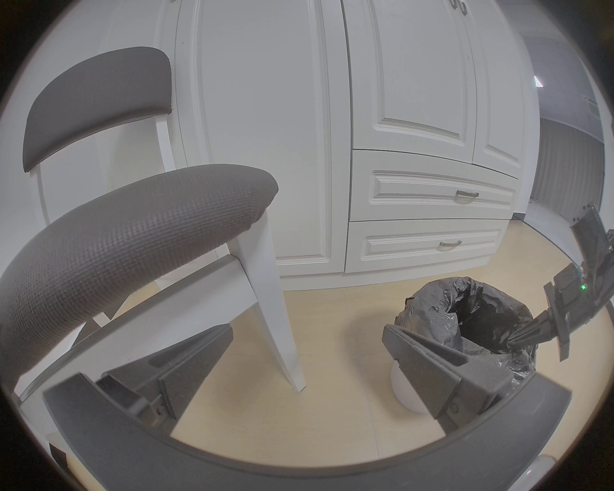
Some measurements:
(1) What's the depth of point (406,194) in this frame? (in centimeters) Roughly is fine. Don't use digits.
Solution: Thirty-nine centimetres
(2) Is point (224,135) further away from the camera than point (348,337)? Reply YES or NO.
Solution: NO
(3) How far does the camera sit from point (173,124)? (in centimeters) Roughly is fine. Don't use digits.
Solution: Twenty-seven centimetres
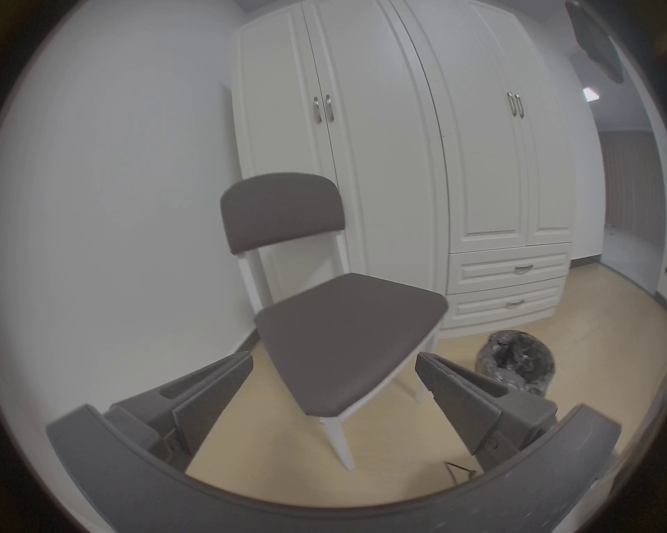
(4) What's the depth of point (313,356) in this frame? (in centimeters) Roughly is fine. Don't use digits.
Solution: Twenty-nine centimetres
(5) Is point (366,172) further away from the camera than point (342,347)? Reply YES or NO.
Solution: YES
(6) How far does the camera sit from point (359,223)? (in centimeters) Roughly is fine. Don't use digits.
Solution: Sixty-six centimetres
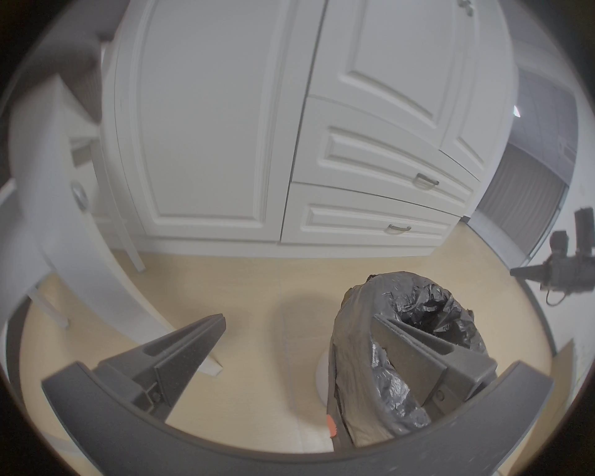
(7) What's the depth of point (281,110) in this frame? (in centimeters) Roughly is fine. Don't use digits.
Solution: Twenty-five centimetres
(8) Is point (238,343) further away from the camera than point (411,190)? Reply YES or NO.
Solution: NO
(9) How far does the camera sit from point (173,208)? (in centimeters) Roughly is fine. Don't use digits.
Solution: Thirty-three centimetres
